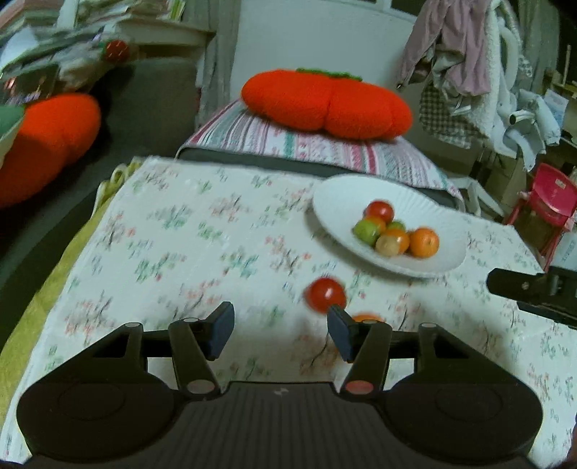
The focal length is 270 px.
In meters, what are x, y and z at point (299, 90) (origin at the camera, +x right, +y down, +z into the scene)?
(0.033, -0.267, 0.406)

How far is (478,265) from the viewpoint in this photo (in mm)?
327

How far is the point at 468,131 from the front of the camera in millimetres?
887

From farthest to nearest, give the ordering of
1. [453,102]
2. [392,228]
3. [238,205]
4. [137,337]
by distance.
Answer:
[453,102], [238,205], [392,228], [137,337]

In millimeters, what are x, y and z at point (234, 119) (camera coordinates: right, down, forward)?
(-92, -254, 492)

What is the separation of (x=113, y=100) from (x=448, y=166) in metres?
2.099

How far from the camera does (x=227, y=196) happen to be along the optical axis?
1.170 feet

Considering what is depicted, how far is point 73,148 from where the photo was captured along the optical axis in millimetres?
266

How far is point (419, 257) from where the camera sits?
0.917ft

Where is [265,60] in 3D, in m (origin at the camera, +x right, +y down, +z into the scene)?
(-0.104, -1.263, 1.504)

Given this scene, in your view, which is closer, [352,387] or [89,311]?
[352,387]

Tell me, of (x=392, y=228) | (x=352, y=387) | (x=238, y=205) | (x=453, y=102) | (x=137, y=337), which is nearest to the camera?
(x=352, y=387)

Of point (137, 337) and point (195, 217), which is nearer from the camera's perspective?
point (137, 337)

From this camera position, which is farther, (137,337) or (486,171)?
(486,171)

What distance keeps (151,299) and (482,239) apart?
0.513m

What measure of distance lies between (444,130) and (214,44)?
144.2 cm

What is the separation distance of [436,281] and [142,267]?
1.083 feet

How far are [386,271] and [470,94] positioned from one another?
3.081ft

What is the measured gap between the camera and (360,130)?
16.66 inches

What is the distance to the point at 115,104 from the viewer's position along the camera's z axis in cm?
38.8

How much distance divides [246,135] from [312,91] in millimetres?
139

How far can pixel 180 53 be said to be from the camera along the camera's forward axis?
1342 mm

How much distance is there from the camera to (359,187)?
1.235ft
